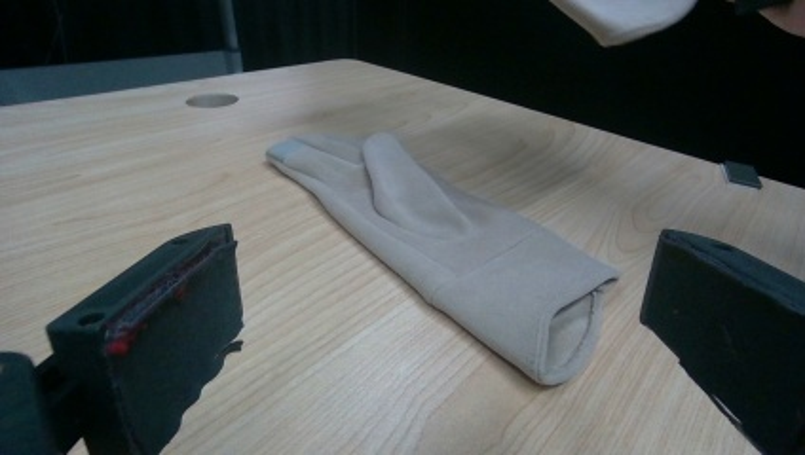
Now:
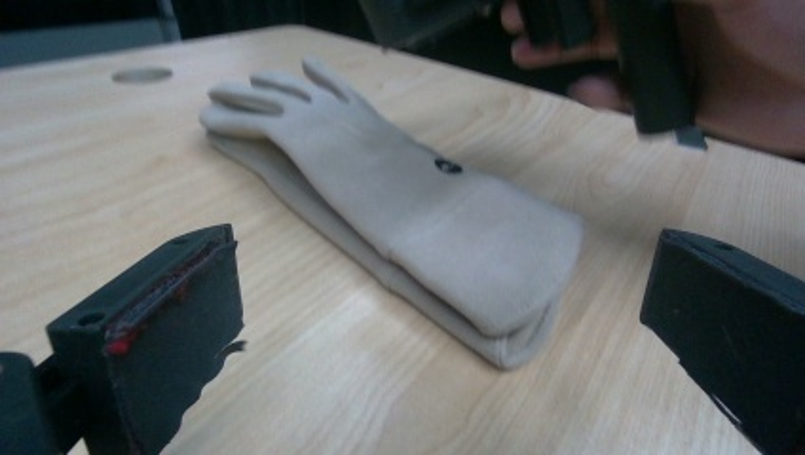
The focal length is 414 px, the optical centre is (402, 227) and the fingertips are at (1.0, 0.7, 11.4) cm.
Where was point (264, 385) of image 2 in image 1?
[311, 385]
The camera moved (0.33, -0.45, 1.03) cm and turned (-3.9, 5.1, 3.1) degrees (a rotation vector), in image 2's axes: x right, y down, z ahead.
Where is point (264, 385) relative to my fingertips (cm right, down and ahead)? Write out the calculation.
Match in image 1: (311, 385)
Lens distortion: small
Corrected for the turn = (311, 385) rotated by (3.9, -5.1, -3.1) degrees = (282, 362)
Parallax in y = 362 − 385 = -23 px
Pixels from centre = 362 − 227 = 135 px
Depth = (focal length × move down − pixels from centre × move ahead) ÷ parallax = (414 × (-0.45) − 135 × 1.03) ÷ (-23) = (-186.3 − 139.05) ÷ (-23) = -325.35 ÷ (-23) = 14.1 cm
Right of the camera = (x − centre x) × depth ÷ focal length = (264 − 402) × 14.1 ÷ 414 = -4.7 cm
Down from the camera = (y − centre y) × depth ÷ focal length = (385 − 227) × 14.1 ÷ 414 = 5.4 cm
Offset = (right, down, depth) − fingertips = (-4.7, 5.4, 14.1) − (1.0, 0.7, 11.4) = (-5.7, 4.7, 2.7) cm
Between the fingers? no
